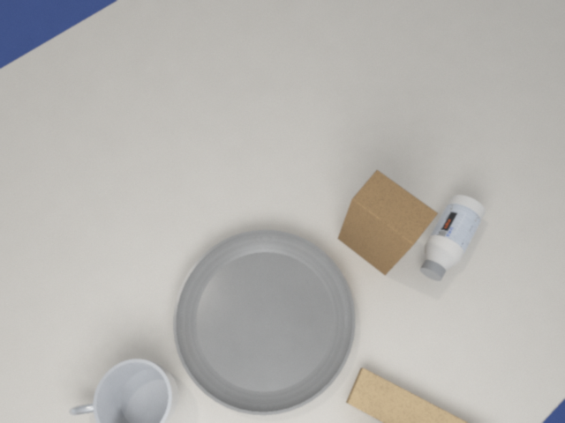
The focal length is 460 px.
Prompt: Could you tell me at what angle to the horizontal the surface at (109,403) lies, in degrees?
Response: 84

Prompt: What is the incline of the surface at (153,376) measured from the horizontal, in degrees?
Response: 0

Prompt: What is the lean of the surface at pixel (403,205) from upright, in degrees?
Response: 90

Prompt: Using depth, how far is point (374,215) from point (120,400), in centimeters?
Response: 38.0

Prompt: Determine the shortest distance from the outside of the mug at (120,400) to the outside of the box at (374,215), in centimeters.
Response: 27.4

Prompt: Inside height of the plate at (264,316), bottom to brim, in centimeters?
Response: 2.0

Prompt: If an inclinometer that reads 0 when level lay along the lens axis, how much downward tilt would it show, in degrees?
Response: 70

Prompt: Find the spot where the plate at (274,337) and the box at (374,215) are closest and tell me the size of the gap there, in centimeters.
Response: 3.3

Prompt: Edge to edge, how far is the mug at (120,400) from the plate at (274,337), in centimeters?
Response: 1.6

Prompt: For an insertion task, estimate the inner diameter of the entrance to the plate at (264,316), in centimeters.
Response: 22.2

